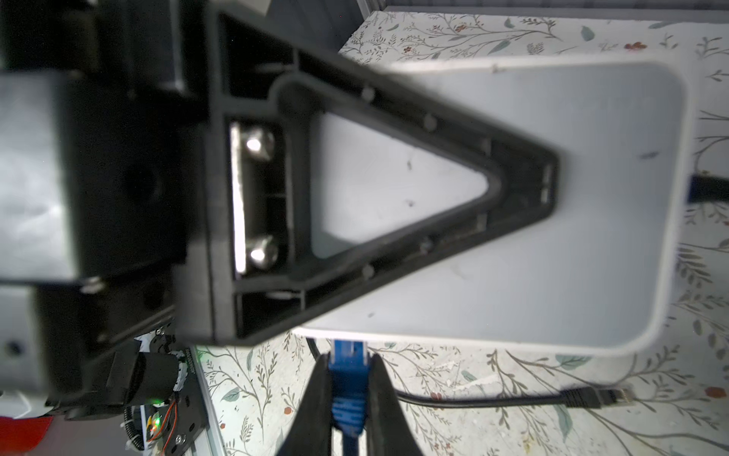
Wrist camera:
Looking at the gripper, is the black plug at pixel [591, 396] off to its left or its right?
Right.
side-to-side offset of the switch at pixel [553, 257] from fingertips
Right: 5.2 centimetres.
how far ahead along the gripper direction is the black plug at pixel [591, 396]
About 5.5 centimetres.
gap between jaw tips and the blue plug at pixel [346, 379]?
About 2.0 centimetres.
In the wrist camera, up or down from the end effector centerline, how far is the black plug at pixel [591, 396]?
Down: 11.2 centimetres.
